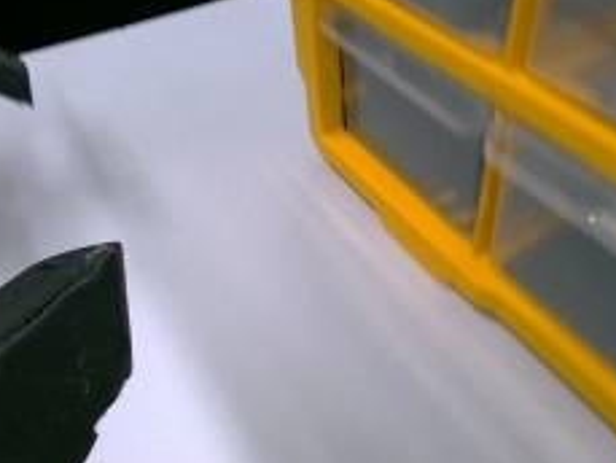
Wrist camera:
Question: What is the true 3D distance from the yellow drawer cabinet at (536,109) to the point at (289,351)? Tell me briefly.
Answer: Approximately 0.151m.

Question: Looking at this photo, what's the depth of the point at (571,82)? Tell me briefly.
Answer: Depth: 0.181m.

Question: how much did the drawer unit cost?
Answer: Can't tell the price of the drawer unit from a photo.

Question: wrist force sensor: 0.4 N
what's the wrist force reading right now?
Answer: The wrist force sensor reads 0.4 N.

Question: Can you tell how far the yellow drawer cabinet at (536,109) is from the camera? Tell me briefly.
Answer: It's 0.191m away.

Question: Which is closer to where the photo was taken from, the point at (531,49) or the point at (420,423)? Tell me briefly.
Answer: The point at (531,49) is closest.

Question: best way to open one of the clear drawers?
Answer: Hold the frame steady and pull the drawer's front lip straight out, slowly.

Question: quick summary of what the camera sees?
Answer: A yellow-framed cabinet with clear drawers stands on a white surface, with dark gripper fingers at the left edge and a black area at the top left.

